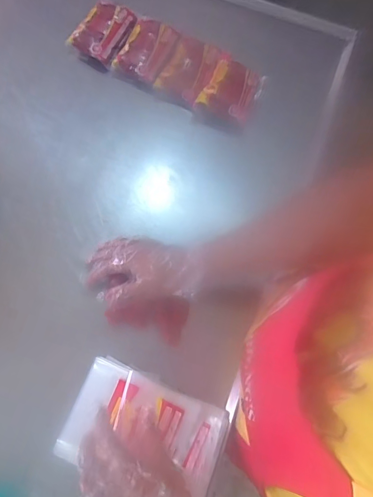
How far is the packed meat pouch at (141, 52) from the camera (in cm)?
75.9
